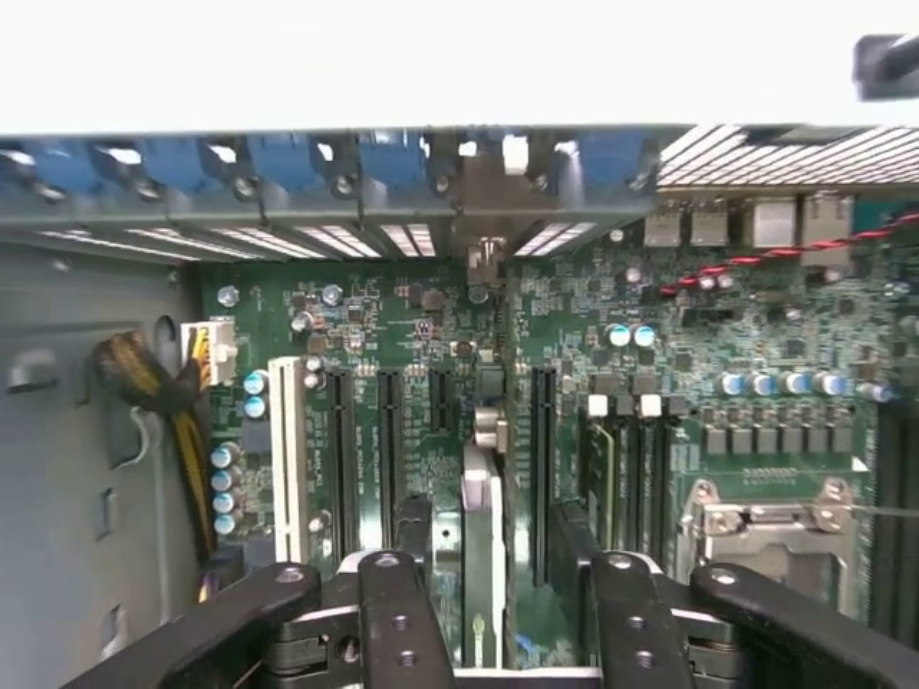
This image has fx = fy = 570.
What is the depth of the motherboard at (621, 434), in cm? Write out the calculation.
True span: about 27.5 cm
Opposite edges: (214, 486), (887, 401)
Span in the image = sqrt((887 - 214)^2 + (486 - 401)^2) = 678 px
Distance = focal length * true span / span in the image = 570 * 27.5 / 678 = 23.1 cm
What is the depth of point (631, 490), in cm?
23.0
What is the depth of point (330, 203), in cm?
11.7
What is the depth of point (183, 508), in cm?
22.0
